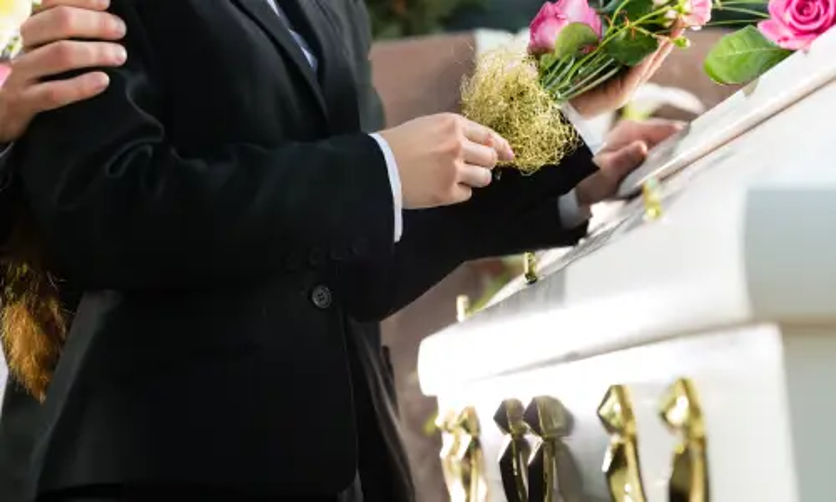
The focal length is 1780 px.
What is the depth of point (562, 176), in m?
1.747
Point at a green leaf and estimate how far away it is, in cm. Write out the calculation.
Location: (743, 57)
Edges: (704, 67), (790, 51)
Size in the image = sqrt((790 - 704)^2 + (67 - 51)^2) = 87 px
Physical size ≈ 7.5 cm
Depth = focal length * physical size / size in the image = 1780 * 7.5 / 87 = 153.4 cm
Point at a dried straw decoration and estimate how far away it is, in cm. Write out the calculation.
Location: (517, 109)
Edges: (477, 59), (559, 161)
Size in the image = sqrt((559 - 477)^2 + (161 - 59)^2) = 131 px
Physical size ≈ 12.4 cm
Depth = focal length * physical size / size in the image = 1780 * 12.4 / 131 = 168.5 cm
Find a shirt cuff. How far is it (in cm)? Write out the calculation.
Location: (393, 184)
Edges: (382, 136), (400, 238)
Size in the image = sqrt((400 - 382)^2 + (238 - 136)^2) = 104 px
Physical size ≈ 9.2 cm
Depth = focal length * physical size / size in the image = 1780 * 9.2 / 104 = 157.5 cm
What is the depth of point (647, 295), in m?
1.238
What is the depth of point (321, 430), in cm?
158.9
